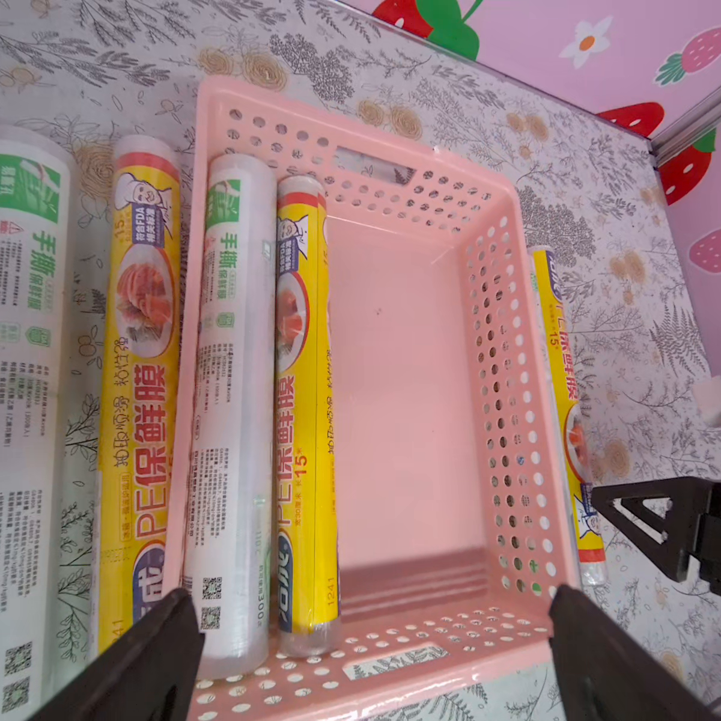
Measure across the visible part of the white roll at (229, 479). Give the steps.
Physical span ~ 29.2 cm
Endpoints: (222, 677), (243, 155)
Span in pixels = sqrt((243 - 222)**2 + (677 - 155)**2) = 522 px
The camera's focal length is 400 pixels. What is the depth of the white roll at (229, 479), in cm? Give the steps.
Distance from the camera = focal length * physical span / span in pixels = 400 * 29.2 / 522 = 22.4 cm
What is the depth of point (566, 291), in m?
0.46
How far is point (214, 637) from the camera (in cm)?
20.7
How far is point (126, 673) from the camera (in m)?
0.07
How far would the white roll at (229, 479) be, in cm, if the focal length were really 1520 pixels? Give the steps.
Distance from the camera = focal length * physical span / span in pixels = 1520 * 29.2 / 522 = 85.0 cm
